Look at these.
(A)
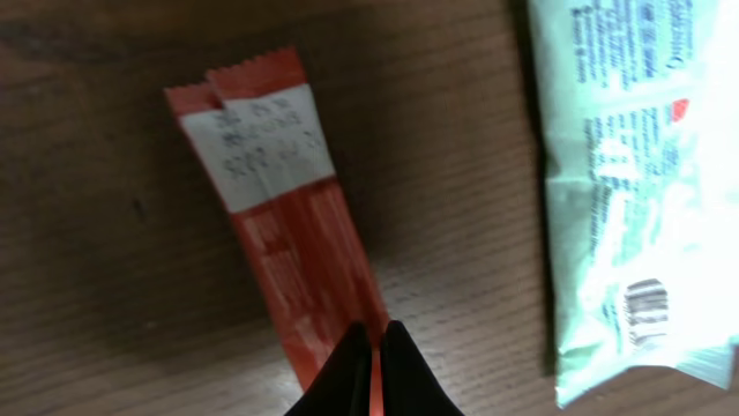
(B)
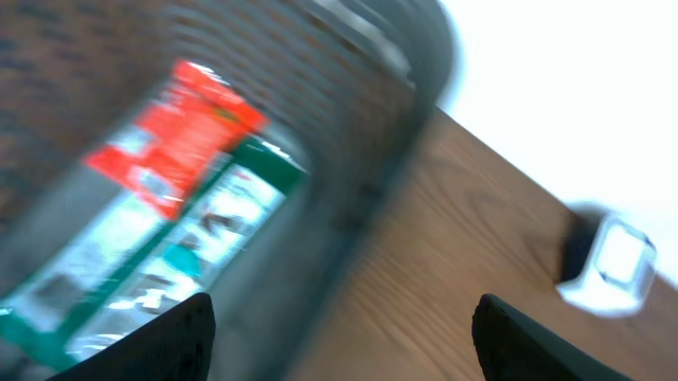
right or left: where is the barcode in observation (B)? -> left
